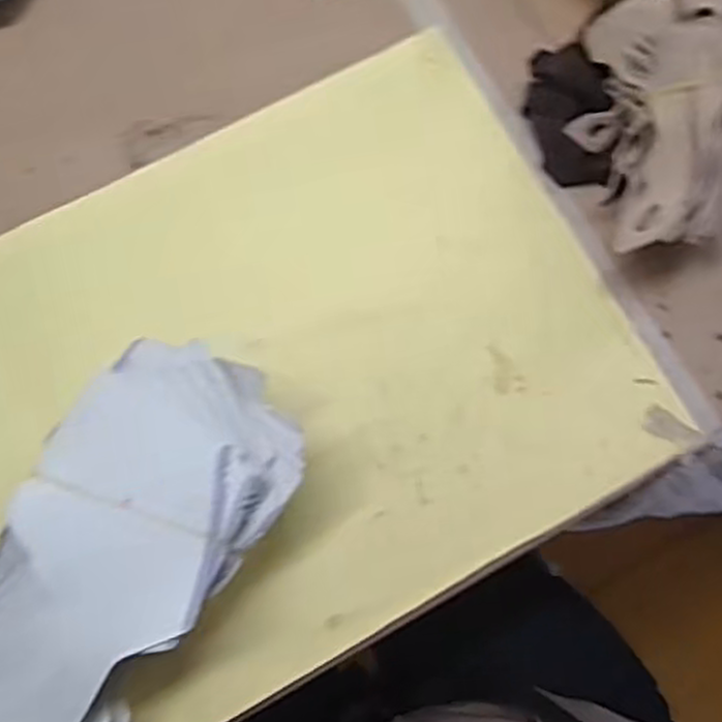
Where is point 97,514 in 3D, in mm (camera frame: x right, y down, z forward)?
(-123, 72, 381)

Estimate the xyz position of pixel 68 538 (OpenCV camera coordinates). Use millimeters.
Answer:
(-136, 83, 378)

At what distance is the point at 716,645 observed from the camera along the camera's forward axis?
1.226 meters

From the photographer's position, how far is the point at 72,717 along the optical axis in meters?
0.375

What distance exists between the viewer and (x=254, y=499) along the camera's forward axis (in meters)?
0.403

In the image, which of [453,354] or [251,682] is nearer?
[251,682]

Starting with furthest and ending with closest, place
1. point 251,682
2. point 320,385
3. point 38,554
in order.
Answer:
point 320,385 → point 251,682 → point 38,554

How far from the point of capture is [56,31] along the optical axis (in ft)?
1.736

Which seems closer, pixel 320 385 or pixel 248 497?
pixel 248 497

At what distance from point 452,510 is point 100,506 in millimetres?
198

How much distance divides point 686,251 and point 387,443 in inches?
8.82

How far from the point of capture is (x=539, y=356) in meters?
0.503

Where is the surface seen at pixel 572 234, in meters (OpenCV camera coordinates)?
(0.131, -0.077, 0.515)

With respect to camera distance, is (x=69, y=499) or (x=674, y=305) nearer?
(x=69, y=499)

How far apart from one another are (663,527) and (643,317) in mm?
838

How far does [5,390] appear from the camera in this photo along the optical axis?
463mm

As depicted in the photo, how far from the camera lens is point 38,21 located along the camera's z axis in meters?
0.529

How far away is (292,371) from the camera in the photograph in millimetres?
493

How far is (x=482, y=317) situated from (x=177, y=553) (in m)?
0.234

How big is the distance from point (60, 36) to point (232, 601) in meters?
0.365

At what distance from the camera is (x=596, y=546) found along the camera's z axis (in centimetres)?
126.5

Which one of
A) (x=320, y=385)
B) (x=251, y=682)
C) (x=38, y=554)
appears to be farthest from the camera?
(x=320, y=385)

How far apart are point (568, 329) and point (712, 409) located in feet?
0.321
